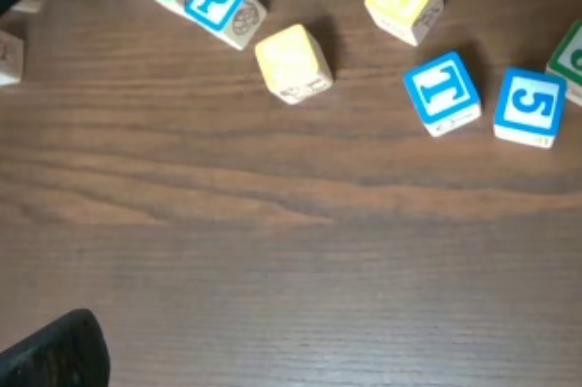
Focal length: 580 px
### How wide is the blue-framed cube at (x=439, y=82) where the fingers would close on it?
3.0 centimetres

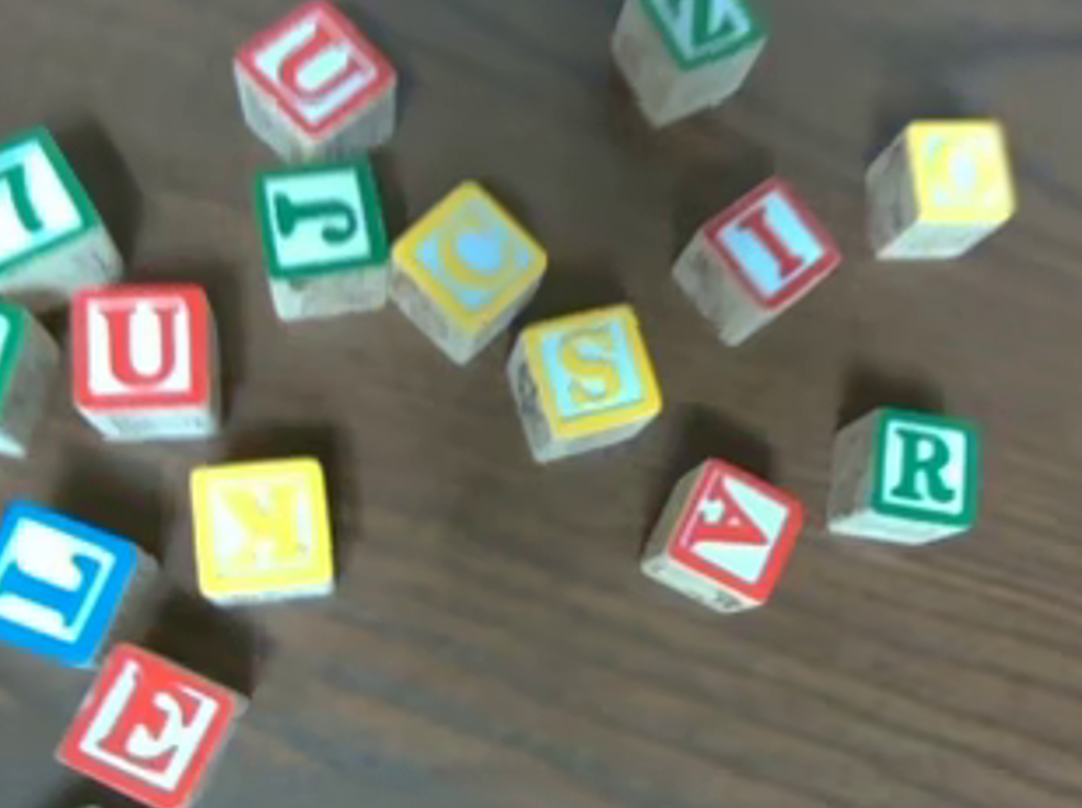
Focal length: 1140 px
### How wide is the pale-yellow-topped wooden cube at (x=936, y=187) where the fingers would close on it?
4.1 centimetres

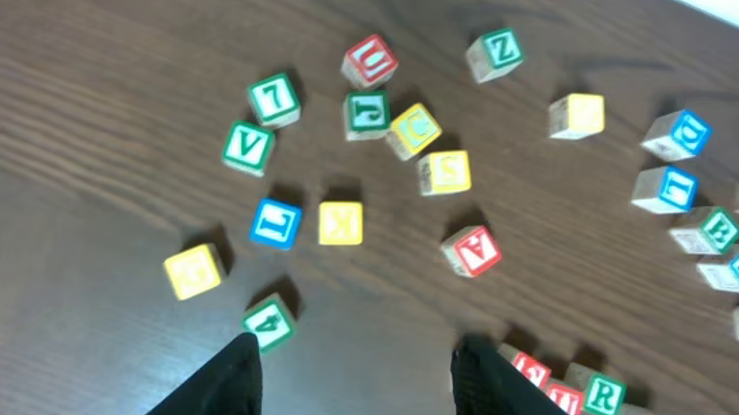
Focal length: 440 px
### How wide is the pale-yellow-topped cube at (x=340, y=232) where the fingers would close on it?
3.0 centimetres

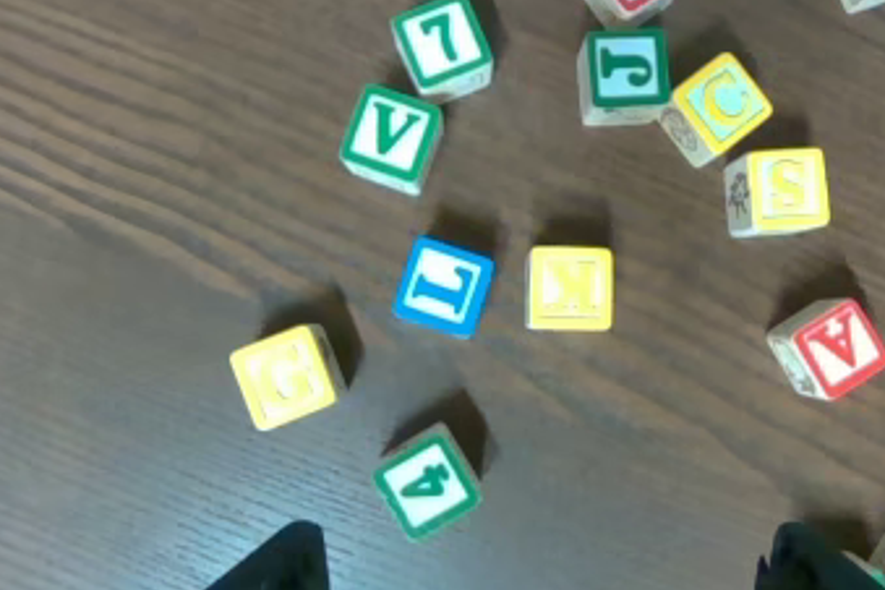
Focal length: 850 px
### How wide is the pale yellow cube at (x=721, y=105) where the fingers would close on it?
3.7 centimetres

